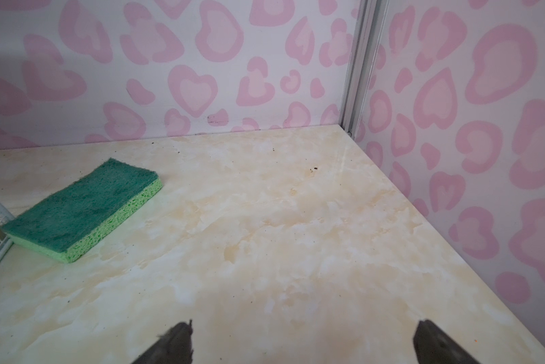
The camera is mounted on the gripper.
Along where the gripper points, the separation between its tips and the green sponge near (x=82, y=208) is 0.14 metres.
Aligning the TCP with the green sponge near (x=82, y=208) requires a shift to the left.
